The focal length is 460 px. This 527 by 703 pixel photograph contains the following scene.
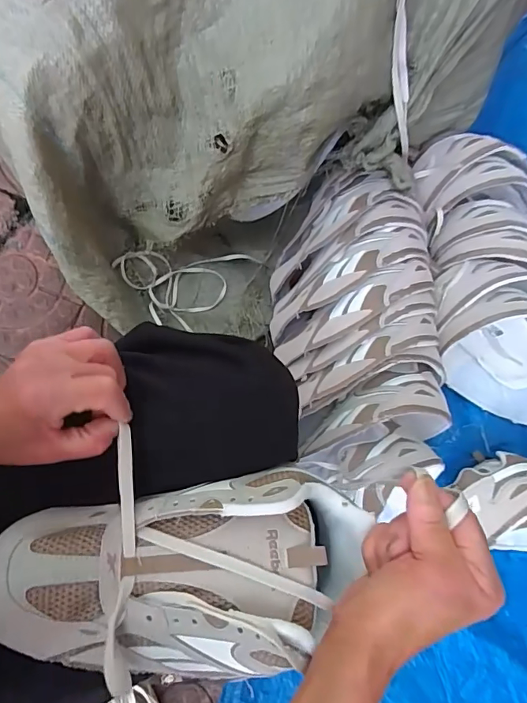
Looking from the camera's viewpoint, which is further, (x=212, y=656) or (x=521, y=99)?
(x=521, y=99)

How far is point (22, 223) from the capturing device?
2.456ft

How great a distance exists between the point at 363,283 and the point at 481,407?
0.975 feet

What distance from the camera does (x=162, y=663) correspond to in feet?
0.884

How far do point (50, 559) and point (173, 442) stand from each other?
0.356 feet

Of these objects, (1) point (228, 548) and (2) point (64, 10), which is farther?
(2) point (64, 10)

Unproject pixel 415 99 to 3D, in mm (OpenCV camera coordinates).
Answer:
(174, -292, 600)

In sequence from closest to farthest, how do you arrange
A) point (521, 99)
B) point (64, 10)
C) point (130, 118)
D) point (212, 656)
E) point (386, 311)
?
point (212, 656), point (64, 10), point (130, 118), point (386, 311), point (521, 99)

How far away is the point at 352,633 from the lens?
22.8 centimetres

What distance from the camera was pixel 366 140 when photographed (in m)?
0.619

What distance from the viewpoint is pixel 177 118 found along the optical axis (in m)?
0.566

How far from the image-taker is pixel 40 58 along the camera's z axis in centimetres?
46.6

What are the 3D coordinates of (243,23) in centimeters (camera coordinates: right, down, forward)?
(-2.7, -34.1, 52.1)

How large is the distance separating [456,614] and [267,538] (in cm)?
10.7

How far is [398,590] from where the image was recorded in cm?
23.0

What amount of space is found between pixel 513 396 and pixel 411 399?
0.838 ft

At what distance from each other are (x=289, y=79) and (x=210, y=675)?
1.790 feet

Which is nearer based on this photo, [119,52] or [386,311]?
[119,52]

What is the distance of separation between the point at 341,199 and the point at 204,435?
0.478 metres

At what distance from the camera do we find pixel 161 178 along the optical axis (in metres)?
0.602

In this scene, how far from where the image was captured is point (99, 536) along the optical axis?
0.268 metres

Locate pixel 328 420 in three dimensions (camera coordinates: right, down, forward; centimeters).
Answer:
(8.6, 10.1, 64.0)

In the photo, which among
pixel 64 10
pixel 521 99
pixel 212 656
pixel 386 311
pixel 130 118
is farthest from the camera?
pixel 521 99
